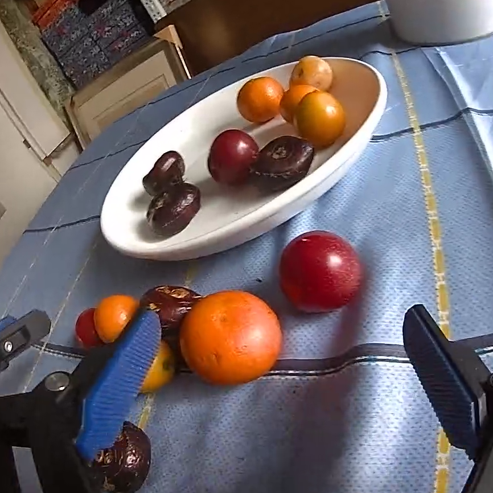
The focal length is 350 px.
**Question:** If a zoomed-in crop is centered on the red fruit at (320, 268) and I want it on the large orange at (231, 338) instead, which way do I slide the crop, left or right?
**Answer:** left

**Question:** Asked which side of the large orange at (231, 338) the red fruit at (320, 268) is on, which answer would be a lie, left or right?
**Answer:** left

